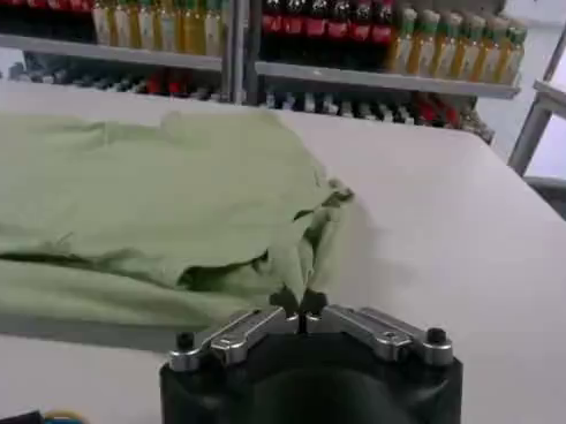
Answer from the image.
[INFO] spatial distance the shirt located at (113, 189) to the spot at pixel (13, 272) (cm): 13.4
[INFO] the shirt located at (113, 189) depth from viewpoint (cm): 36.4
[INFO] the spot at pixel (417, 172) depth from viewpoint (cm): 47.9
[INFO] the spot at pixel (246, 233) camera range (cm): 30.1
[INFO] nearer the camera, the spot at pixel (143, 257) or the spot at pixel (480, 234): spot at pixel (143, 257)
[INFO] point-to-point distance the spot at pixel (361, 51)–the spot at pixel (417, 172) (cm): 92.4
